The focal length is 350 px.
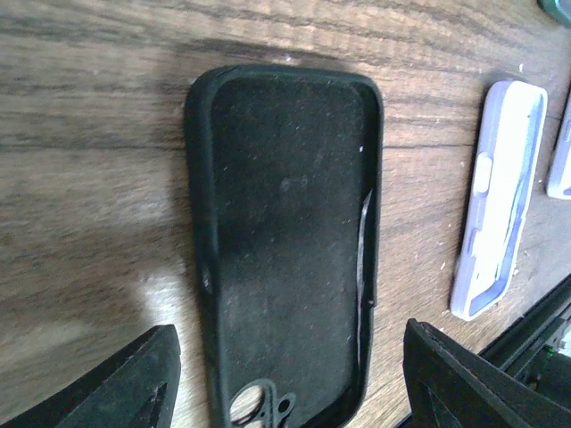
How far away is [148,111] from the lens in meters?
0.089

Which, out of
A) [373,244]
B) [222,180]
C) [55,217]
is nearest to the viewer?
[55,217]

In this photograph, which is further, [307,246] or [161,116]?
[307,246]

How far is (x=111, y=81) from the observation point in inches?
3.22

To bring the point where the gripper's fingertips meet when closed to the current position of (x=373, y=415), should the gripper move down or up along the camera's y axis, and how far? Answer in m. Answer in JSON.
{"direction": "down", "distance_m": 0.081}

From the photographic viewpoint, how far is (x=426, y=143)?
0.567ft

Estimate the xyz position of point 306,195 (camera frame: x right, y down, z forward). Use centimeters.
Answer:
(0.6, -0.8, 12.3)

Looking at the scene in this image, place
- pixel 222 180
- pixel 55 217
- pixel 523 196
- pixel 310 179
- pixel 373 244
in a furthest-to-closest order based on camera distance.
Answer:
pixel 523 196
pixel 373 244
pixel 310 179
pixel 222 180
pixel 55 217

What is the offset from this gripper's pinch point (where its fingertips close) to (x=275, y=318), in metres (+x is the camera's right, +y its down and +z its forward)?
(-0.006, 0.002, 0.032)

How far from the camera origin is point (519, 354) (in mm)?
362

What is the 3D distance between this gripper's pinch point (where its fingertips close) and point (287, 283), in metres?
0.034

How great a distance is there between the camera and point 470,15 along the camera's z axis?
0.173 m

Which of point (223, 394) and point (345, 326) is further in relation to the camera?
point (345, 326)

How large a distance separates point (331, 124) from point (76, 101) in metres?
0.078

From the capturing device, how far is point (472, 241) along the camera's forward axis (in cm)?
21.3

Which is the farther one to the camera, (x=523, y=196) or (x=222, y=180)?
(x=523, y=196)

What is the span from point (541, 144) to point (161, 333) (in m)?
0.321

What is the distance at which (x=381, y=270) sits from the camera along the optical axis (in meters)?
0.173

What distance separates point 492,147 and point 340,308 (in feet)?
0.430

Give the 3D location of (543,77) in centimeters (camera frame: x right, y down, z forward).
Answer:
(18.6, -10.2, 25.3)

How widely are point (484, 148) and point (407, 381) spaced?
0.521 feet

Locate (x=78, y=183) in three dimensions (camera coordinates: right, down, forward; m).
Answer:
(-0.050, -0.008, 0.082)

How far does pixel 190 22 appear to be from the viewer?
0.090 m

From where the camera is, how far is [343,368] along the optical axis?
16.3 cm

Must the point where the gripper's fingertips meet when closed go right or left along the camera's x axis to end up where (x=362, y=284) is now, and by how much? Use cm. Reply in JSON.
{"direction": "right", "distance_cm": 3.2}

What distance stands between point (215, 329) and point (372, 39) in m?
0.120

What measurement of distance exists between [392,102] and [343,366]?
4.77 inches
